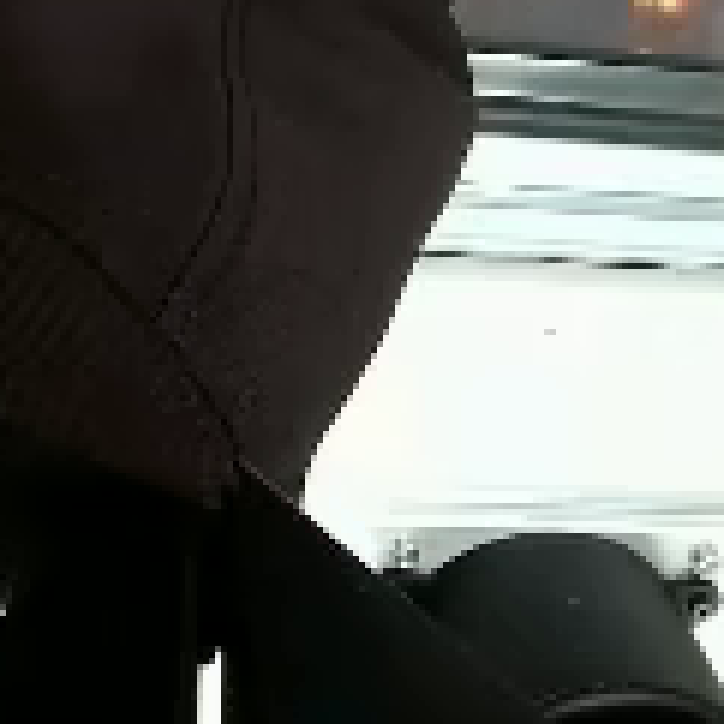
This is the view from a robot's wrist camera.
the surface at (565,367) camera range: 439 millimetres
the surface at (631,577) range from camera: 458 millimetres
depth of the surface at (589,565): 457 millimetres
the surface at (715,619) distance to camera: 501 millimetres
